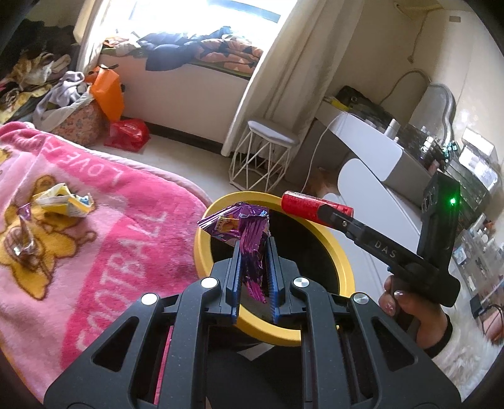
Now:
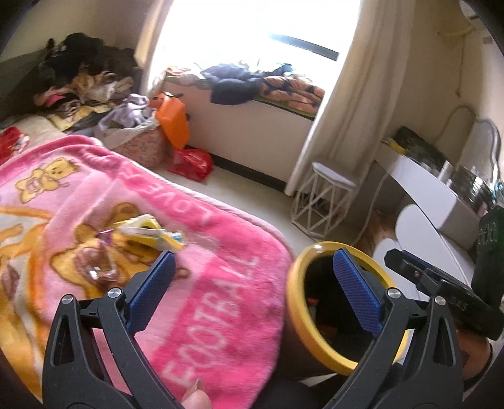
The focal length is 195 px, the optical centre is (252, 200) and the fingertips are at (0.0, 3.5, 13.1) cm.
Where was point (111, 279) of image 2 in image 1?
[29, 252]
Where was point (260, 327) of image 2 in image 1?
[169, 288]
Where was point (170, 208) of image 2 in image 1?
[85, 174]
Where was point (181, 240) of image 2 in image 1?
[88, 203]
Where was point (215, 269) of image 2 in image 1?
[122, 229]
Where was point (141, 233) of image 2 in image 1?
[54, 202]
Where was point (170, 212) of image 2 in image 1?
[84, 178]
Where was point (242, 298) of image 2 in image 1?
[147, 257]
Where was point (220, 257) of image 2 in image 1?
[128, 216]
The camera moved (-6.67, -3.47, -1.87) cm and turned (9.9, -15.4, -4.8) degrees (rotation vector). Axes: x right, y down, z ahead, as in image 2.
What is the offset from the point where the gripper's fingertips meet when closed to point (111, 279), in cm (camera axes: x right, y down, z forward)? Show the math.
Match in image 1: (29, 252)
Lens distortion: too large to triangulate
Estimated depth ≈ 19.2 cm
Right of the camera ≈ -18.7 cm
Down from the camera ≈ 10.5 cm
From the fingertips = (right, down, depth) - fingertips = (-18.7, 10.5, 19.2) - (0.0, 3.5, 13.1) = (-18.7, 7.0, 6.1) cm
Would the fingertips close on that exact spot? no
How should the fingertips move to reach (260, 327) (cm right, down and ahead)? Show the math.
Match in image 1: (169, 288)
Lens distortion: too large to triangulate
Estimated depth ≈ 22.4 cm
Right of the camera ≈ 1.1 cm
Down from the camera ≈ 17.3 cm
From the fingertips = (right, down, depth) - fingertips = (1.1, 17.3, 22.4) - (0.0, 3.5, 13.1) = (1.1, 13.8, 9.3) cm
Would the fingertips close on that exact spot? no
